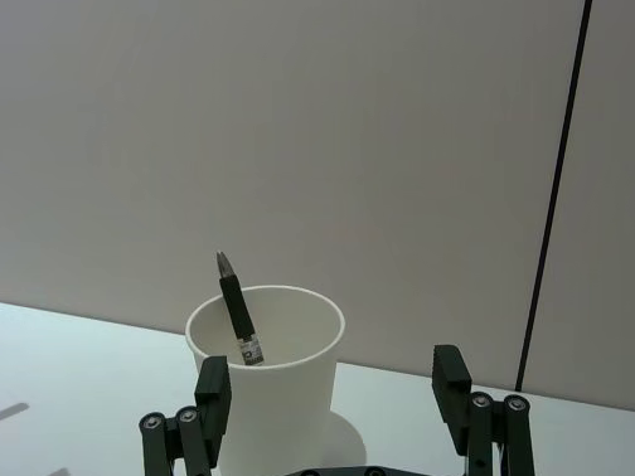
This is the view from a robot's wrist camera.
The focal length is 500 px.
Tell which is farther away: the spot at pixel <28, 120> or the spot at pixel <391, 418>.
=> The spot at pixel <28, 120>
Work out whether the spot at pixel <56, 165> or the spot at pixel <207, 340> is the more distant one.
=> The spot at pixel <56, 165>
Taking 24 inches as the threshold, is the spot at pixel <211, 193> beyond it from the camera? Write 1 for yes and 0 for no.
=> 0
